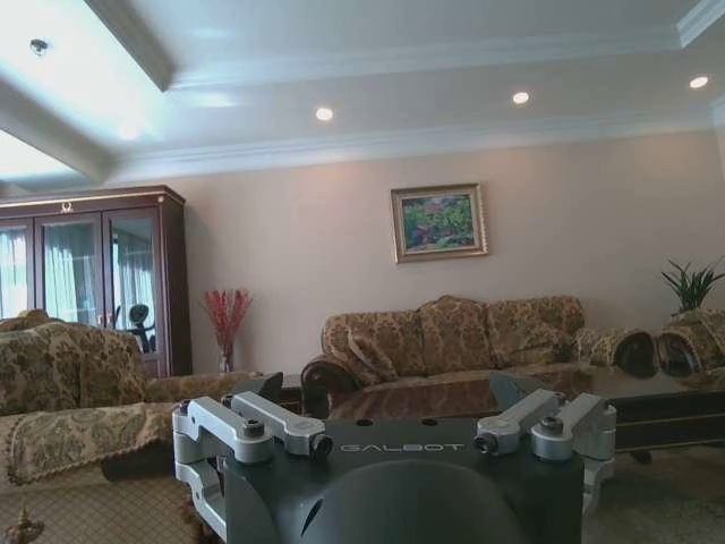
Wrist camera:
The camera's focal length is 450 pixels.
- the spot at (576, 297) z distance from camera: 3.4 metres.
- the spot at (175, 245) camera depth: 3.4 metres.
- deeper of the spot at (504, 30) and the spot at (497, 281): The spot at (497, 281).
